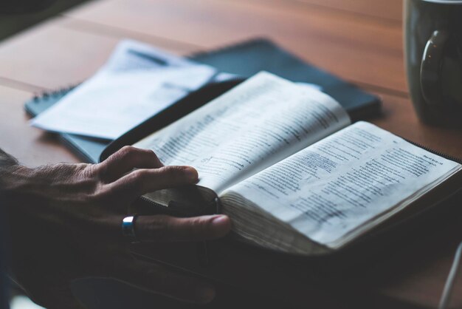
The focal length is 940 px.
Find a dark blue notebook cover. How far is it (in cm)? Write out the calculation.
Position in the image: (243, 68)
Endpoints: (28, 112), (376, 97)
Span in pixels = √((376 - 28)² + (112 - 97)²) = 348 px
True span ≈ 36.8 cm
Depth = focal length · true span / span in pixels = 940 · 36.8 / 348 = 99.4 cm
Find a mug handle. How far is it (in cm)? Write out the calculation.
Position in the image: (432, 67)
Endpoints: (429, 103), (437, 30)
Span in pixels = √((437 - 429)² + (103 - 30)²) = 73 px
True span ≈ 6.5 cm
Depth = focal length · true span / span in pixels = 940 · 6.5 / 73 = 83.7 cm
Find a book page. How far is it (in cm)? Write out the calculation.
Position in the image: (345, 182)
Endpoints: (226, 193), (458, 164)
Span in pixels = √((458 - 226)² + (193 - 164)²) = 234 px
True span ≈ 18.3 cm
Depth = focal length · true span / span in pixels = 940 · 18.3 / 234 = 73.5 cm
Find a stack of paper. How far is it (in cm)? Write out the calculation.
Position in the image: (125, 92)
Endpoints: (32, 125), (212, 67)
Span in pixels = √((212 - 32)² + (125 - 67)²) = 189 px
True span ≈ 19.4 cm
Depth = focal length · true span / span in pixels = 940 · 19.4 / 189 = 96.5 cm
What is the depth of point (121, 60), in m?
1.03
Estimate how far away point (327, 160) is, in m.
0.76
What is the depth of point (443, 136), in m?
0.86
